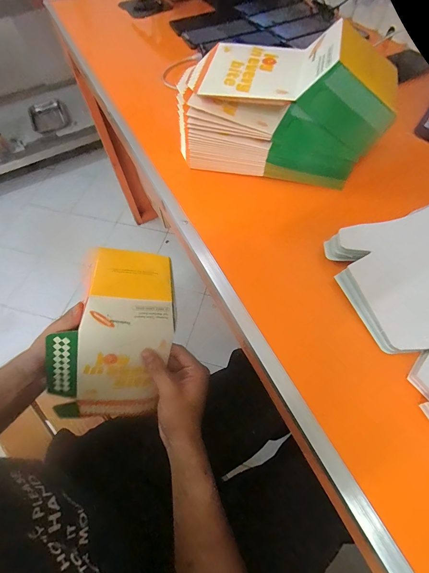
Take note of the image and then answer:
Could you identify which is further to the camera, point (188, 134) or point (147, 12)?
point (147, 12)

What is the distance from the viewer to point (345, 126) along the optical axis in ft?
1.006

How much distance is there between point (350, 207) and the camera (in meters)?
0.361

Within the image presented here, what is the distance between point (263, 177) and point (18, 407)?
44.9 centimetres

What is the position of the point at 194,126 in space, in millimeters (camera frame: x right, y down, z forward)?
(-26, -204, 359)

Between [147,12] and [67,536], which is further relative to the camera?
[147,12]

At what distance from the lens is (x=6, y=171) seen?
1598mm

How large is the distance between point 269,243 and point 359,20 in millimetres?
615

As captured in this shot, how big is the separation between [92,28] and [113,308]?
1376 millimetres

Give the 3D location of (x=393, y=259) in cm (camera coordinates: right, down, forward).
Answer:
(19.1, -2.9, 29.9)

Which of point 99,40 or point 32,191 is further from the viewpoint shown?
point 32,191

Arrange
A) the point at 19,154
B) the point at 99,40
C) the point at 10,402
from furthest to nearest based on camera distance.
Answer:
the point at 19,154 > the point at 99,40 > the point at 10,402

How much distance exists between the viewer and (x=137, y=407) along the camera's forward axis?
38.5 centimetres

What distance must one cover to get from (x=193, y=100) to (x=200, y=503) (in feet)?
1.524

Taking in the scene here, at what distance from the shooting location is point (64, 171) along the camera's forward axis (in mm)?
1841

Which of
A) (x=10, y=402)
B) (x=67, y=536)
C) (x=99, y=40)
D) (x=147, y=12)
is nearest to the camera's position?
(x=67, y=536)

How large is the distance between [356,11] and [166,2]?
0.469m

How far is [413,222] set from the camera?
0.314 m

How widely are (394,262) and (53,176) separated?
2.075 metres

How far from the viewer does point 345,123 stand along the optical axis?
0.304m

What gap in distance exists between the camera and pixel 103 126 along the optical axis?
1.086m

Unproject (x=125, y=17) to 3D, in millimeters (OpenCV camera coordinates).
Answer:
(-352, -1069, 1114)

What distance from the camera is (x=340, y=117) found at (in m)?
0.300
